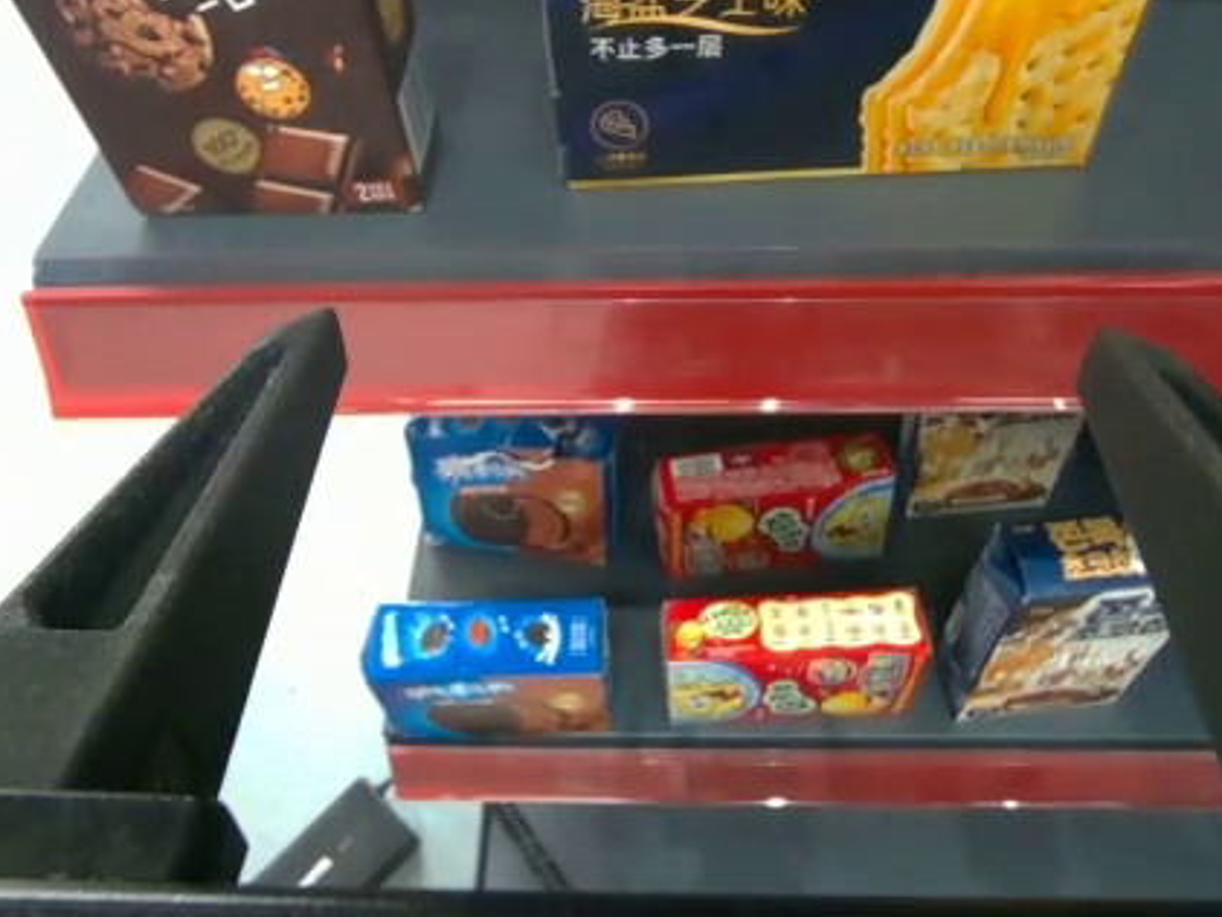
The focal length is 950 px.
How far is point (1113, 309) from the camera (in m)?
0.25
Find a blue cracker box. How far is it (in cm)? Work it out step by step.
Position in the image: (483, 668)
Endpoints: (367, 673), (605, 666)
Apparent size = sqrt((605 - 367)^2 + (673 - 666)^2) = 238 px
Real size ≈ 12.8 cm
Distance = focal length * real size / apparent size = 950 * 12.8 / 238 = 51.1 cm
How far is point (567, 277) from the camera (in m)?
0.26
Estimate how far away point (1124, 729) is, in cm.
53.4
